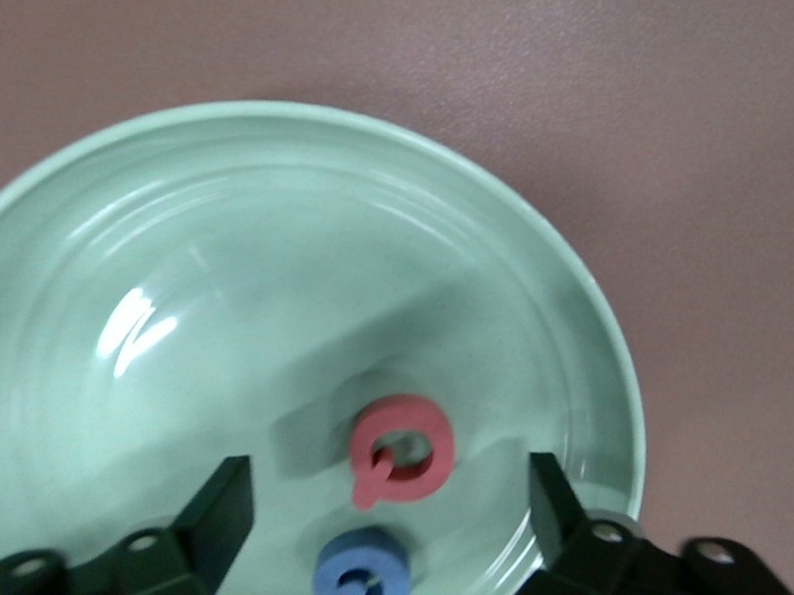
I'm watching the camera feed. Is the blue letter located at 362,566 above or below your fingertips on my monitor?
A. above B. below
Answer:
B. below
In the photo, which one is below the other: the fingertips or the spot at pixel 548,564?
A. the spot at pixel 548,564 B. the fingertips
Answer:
A. the spot at pixel 548,564
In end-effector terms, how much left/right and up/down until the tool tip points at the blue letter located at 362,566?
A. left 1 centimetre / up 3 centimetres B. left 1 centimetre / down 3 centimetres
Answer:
B. left 1 centimetre / down 3 centimetres
